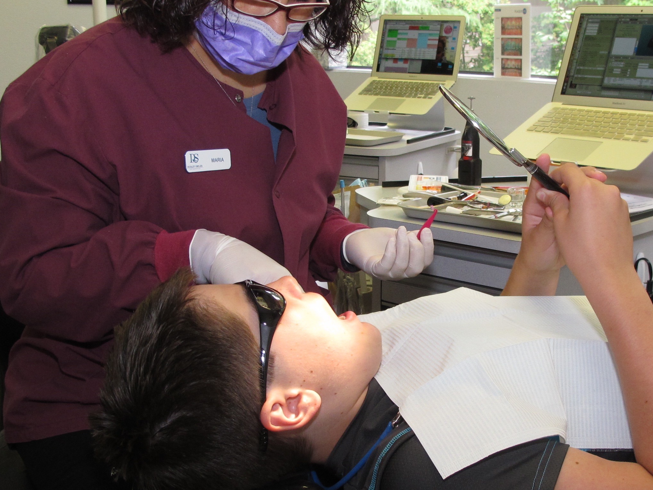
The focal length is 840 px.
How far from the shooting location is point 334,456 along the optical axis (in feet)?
3.36

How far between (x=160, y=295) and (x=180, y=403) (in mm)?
146

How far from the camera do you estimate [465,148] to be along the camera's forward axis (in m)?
2.31

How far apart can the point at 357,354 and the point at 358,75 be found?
3996mm

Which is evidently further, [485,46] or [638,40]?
[485,46]

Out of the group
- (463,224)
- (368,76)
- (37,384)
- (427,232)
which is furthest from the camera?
(368,76)

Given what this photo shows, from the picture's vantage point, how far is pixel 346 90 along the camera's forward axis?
4933 mm

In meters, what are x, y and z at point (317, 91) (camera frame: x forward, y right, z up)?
(1.48, -0.01, 0.27)

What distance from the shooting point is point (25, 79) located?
123 centimetres

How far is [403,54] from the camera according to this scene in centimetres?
347

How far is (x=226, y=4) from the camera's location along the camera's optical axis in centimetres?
125

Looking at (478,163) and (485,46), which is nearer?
(478,163)

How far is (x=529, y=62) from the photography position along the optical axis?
3.66m

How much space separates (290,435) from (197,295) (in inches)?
7.8

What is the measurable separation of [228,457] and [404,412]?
206mm

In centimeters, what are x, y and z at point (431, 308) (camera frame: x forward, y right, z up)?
(121, 15, -9)

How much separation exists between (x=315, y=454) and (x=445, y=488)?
0.69 ft

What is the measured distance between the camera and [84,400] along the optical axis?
1.22 meters

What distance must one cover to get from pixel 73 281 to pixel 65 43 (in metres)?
0.36

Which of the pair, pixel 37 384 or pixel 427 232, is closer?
pixel 37 384

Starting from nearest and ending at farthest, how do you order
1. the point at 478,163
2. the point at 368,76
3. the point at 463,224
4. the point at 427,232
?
1. the point at 427,232
2. the point at 463,224
3. the point at 478,163
4. the point at 368,76

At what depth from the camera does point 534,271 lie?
129 centimetres

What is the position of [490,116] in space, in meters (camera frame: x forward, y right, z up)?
(3.94, 0.78, 0.61)
